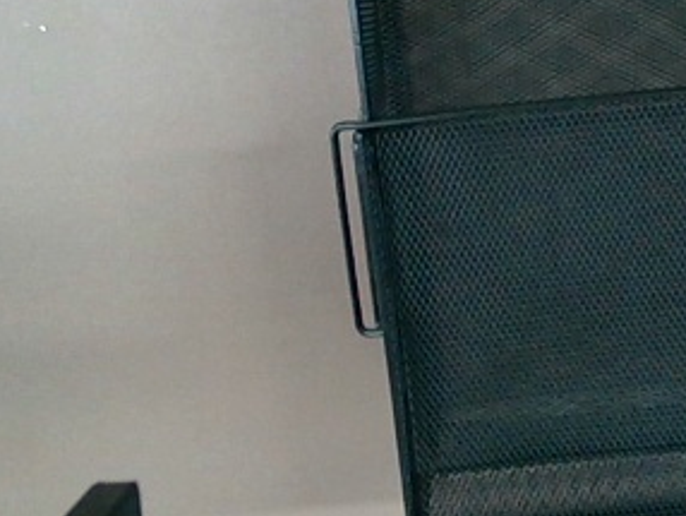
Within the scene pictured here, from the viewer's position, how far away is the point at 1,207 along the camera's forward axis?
54.6 centimetres

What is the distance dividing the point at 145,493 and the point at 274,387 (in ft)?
0.335

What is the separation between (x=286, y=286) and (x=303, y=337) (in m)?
0.031

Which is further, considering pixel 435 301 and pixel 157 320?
pixel 157 320

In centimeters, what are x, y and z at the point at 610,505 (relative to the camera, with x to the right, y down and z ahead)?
(12.2, 11.2, 42.0)

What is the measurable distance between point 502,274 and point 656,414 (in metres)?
0.116

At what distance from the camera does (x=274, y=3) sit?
494 mm

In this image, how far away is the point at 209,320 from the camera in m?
0.545

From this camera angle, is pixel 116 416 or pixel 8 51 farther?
pixel 116 416

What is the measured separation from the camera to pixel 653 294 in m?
0.492

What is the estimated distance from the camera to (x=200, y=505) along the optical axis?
22.65 inches

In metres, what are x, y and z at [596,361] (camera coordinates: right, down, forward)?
(0.140, 0.057, 0.507)

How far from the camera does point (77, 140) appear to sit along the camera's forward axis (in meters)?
0.529

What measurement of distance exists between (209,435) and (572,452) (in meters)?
0.208

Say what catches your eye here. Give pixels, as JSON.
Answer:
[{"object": "two-tier mesh basket", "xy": [672, 291]}]

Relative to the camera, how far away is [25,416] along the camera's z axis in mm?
577

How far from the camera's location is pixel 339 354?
0.540m

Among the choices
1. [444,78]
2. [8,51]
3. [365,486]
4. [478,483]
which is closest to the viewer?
[478,483]
